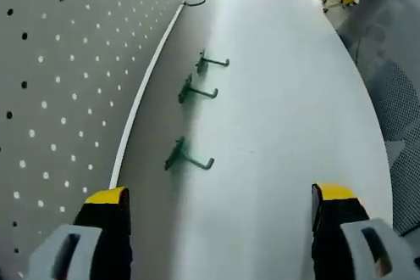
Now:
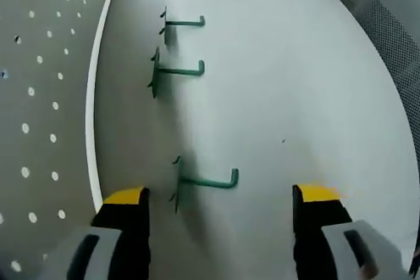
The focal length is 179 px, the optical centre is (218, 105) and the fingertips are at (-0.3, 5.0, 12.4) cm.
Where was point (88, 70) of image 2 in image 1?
[138, 88]
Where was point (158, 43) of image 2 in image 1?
[193, 71]
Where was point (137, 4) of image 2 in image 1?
[188, 42]
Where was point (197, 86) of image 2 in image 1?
[209, 103]
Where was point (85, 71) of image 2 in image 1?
[135, 88]
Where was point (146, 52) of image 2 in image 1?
[183, 75]
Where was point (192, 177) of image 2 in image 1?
[184, 153]
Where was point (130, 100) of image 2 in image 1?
[165, 101]
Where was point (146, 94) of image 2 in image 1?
[176, 100]
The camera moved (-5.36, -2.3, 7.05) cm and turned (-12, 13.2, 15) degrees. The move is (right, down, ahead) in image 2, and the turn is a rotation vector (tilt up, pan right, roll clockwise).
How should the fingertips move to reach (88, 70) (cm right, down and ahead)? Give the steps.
Same point in image 1: (138, 88)
Lens distortion: too large to triangulate
Depth ~ 14.5 cm
Right of the camera ~ -13.3 cm
Down from the camera ~ -3.5 cm
Offset = (right, down, depth) - fingertips = (-13.3, -3.5, 14.5) - (-0.3, 5.0, 12.4) = (-13.0, -8.5, 2.1) cm
If I closed now, would that point be between the fingertips? no
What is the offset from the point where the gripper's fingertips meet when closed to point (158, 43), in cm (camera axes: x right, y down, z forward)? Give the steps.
Same point in image 1: (193, 71)
Lens distortion: too large to triangulate
Depth ~ 16.5 cm
Right of the camera ~ -6.0 cm
Down from the camera ~ -6.2 cm
Offset = (right, down, depth) - fingertips = (-6.0, -6.2, 16.5) - (-0.3, 5.0, 12.4) = (-5.7, -11.2, 4.1) cm
If I closed now, would that point be between the fingertips? no
